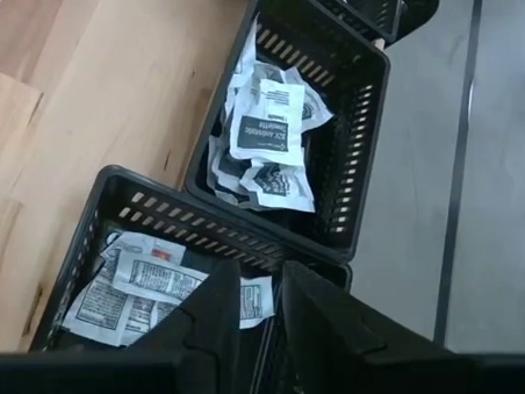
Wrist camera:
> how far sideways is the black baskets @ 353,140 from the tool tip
It comes to 7.8 cm to the right.
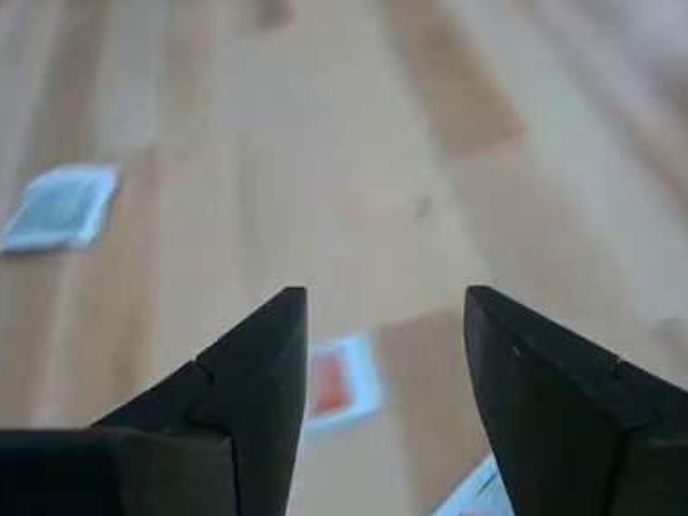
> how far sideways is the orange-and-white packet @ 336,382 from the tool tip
It comes to 1.0 cm to the left.
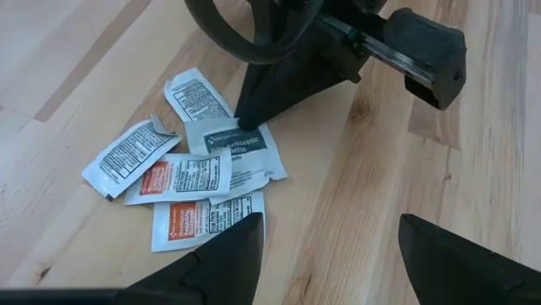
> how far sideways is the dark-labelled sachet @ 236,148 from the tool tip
It comes to 5.2 cm to the left.
